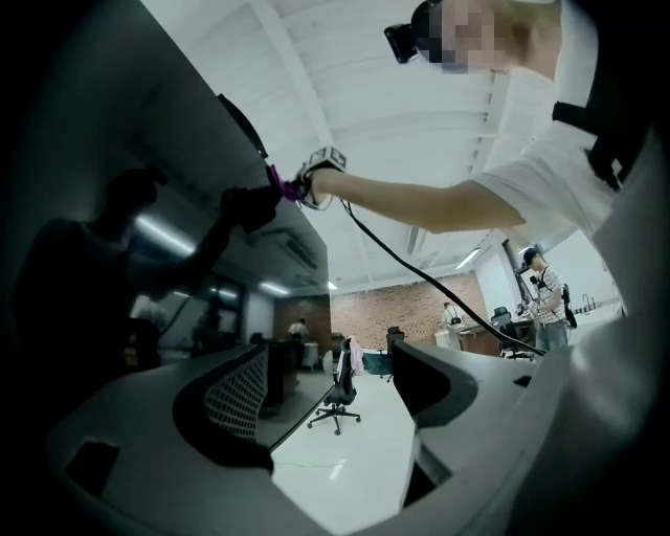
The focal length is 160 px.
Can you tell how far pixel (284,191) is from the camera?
0.45 m
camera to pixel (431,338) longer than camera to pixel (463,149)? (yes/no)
yes
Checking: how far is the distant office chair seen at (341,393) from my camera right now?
1.71 m
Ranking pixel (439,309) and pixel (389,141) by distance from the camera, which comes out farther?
pixel (439,309)
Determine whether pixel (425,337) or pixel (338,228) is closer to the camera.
pixel (338,228)
